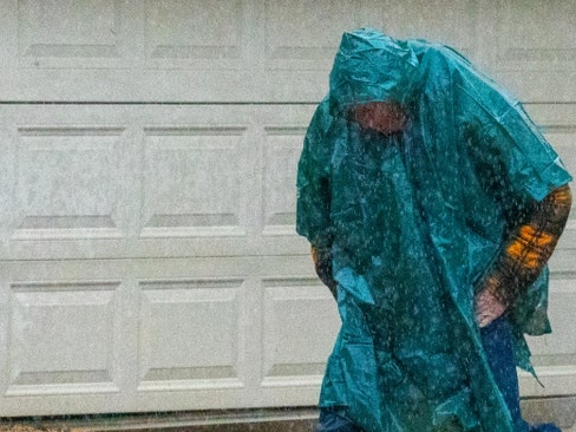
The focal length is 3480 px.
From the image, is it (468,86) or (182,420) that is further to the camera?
(182,420)

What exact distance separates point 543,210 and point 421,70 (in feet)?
1.78

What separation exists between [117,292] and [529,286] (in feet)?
17.4

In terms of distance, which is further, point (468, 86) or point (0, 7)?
point (0, 7)

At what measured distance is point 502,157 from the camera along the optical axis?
401 inches

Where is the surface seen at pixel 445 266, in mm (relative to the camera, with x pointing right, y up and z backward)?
(462, -147, -10209)

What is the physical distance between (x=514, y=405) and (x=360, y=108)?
1052 millimetres

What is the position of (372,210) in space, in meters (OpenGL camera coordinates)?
(0.25, 0.02, -10.33)

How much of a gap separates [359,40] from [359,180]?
471mm

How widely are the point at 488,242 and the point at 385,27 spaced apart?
5638mm

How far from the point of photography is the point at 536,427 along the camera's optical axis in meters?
10.6

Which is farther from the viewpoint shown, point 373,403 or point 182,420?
point 182,420

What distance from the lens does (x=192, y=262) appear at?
15579mm

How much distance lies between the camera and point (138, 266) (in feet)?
50.7

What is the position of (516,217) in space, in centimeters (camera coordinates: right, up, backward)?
(68, -1, -1034)

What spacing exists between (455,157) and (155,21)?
535cm

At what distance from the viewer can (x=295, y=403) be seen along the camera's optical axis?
15937mm

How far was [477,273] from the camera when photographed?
1035 centimetres

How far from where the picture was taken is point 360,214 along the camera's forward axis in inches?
408

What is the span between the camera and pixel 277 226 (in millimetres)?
15803

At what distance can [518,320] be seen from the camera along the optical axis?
34.8ft
